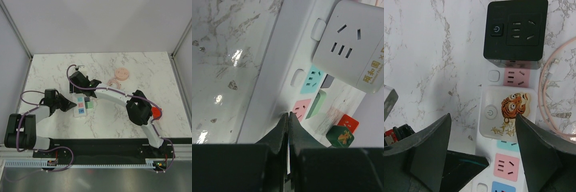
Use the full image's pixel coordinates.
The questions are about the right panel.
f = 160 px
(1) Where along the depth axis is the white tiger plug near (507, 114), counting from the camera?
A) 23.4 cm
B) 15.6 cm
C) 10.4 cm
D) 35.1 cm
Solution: B) 15.6 cm
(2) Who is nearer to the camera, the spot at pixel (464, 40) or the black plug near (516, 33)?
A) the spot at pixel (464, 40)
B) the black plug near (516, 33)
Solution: B) the black plug near (516, 33)
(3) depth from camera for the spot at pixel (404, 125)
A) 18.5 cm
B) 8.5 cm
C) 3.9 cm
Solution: A) 18.5 cm
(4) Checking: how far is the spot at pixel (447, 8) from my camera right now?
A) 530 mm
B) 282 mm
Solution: B) 282 mm
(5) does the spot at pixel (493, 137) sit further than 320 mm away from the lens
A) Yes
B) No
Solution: B) No
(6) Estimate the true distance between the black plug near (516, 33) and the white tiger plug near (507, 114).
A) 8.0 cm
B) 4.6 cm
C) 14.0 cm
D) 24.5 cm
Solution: A) 8.0 cm
